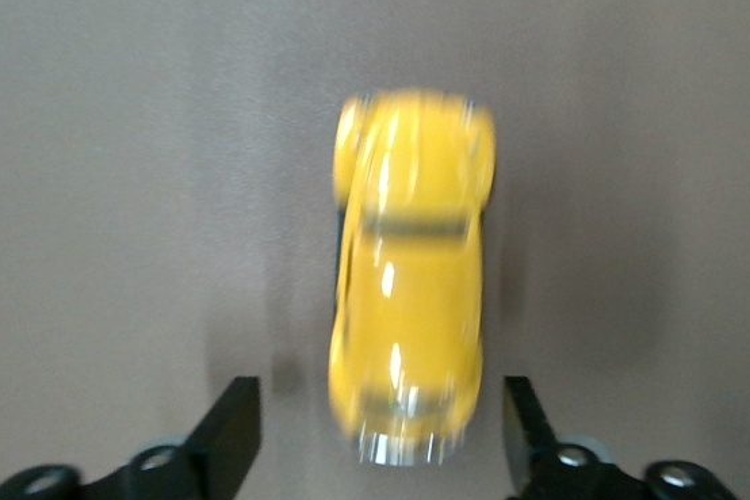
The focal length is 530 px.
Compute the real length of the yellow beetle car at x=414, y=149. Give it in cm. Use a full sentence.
The true length of the yellow beetle car at x=414, y=149, not its pixel size, is 11cm.
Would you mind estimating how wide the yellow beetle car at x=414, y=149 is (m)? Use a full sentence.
Edge to edge, the yellow beetle car at x=414, y=149 spans 0.03m.
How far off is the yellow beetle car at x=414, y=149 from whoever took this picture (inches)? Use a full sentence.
Seen from the camera, the yellow beetle car at x=414, y=149 lies at a depth of 5in.
